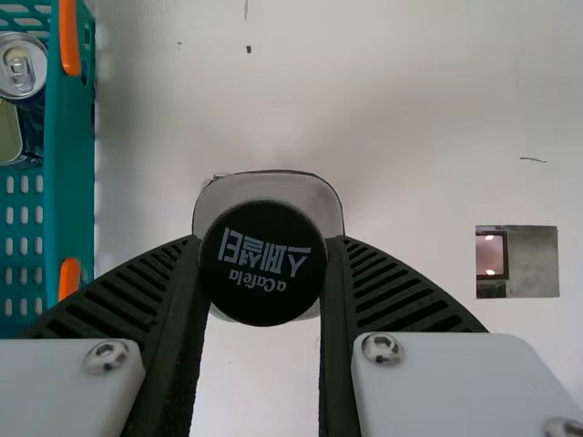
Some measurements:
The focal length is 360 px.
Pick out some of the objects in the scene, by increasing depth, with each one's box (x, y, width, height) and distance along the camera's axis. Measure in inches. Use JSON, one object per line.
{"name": "teal plastic basket", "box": [0, 0, 95, 338], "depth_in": 8.7}
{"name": "soda can", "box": [0, 32, 47, 136], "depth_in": 11.1}

